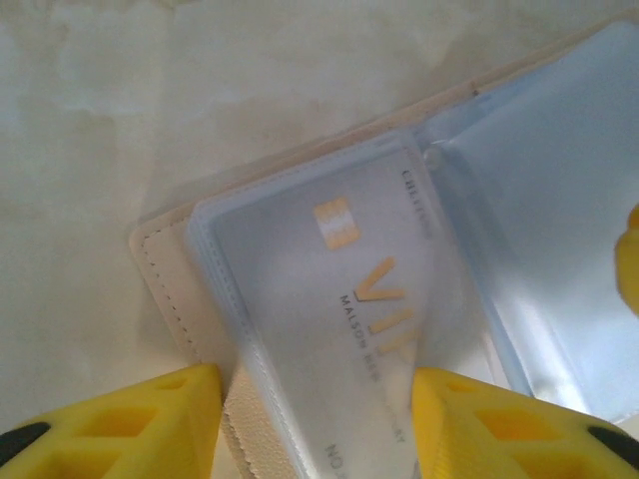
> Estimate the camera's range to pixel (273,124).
Approximately 10.5cm.
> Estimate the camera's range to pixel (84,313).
Approximately 9.5cm.
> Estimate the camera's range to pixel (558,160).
Approximately 10.5cm.
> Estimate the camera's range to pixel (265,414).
Approximately 9.8cm.
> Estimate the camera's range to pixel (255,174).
Approximately 10.3cm.
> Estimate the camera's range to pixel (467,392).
Approximately 7.7cm.
